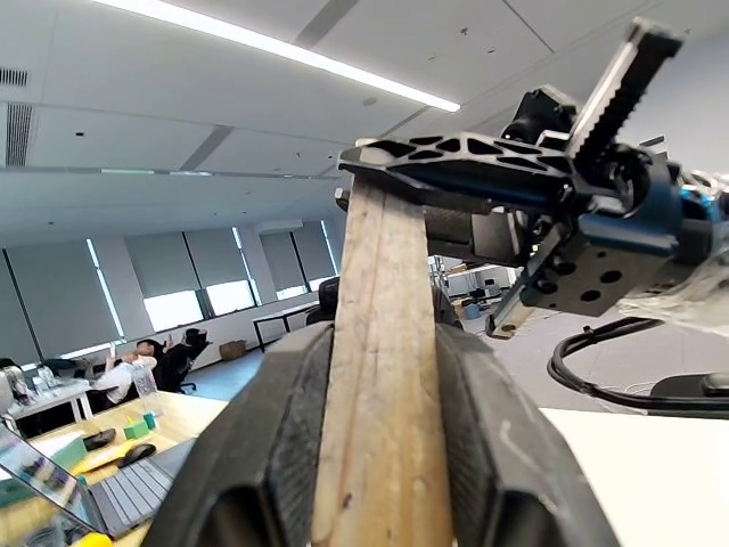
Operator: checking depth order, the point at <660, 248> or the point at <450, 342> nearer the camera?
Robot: The point at <450, 342>.
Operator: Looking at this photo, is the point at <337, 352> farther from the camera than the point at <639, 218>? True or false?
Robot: false
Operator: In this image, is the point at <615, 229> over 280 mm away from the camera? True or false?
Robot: false
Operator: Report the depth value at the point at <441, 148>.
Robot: About 135 mm from the camera.
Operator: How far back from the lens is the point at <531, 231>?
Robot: The point at <531, 231> sits about 169 mm away.
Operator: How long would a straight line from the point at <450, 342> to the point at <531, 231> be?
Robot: It's about 114 mm.
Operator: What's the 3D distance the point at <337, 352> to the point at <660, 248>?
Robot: Just about 125 mm.
